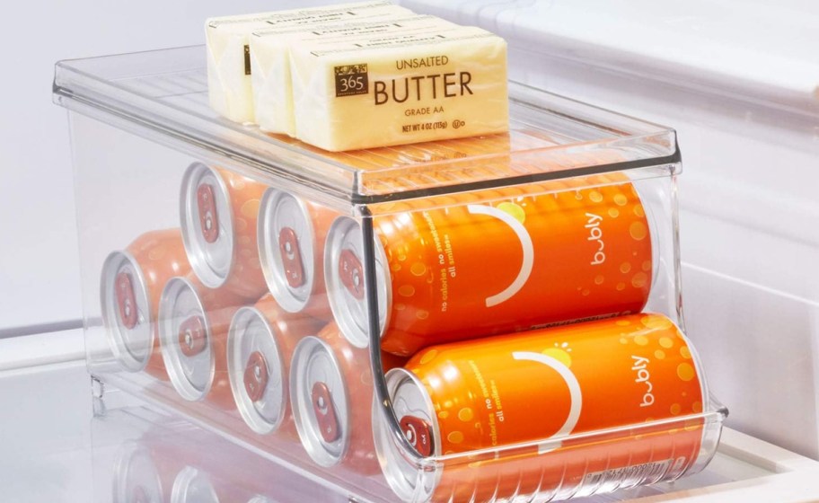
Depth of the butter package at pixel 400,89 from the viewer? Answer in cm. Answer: 80.0
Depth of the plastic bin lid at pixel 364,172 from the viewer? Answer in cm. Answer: 75.5
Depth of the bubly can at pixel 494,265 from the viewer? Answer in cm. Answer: 77.7
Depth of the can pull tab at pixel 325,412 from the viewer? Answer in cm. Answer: 80.1
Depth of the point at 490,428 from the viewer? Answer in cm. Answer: 75.8
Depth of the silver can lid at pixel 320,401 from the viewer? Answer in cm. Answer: 80.2
